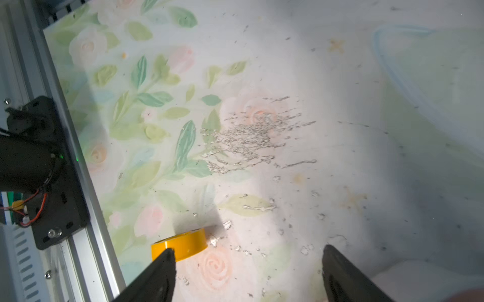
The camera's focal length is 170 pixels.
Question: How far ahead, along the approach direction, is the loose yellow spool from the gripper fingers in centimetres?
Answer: 5.0

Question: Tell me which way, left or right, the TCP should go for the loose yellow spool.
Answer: left

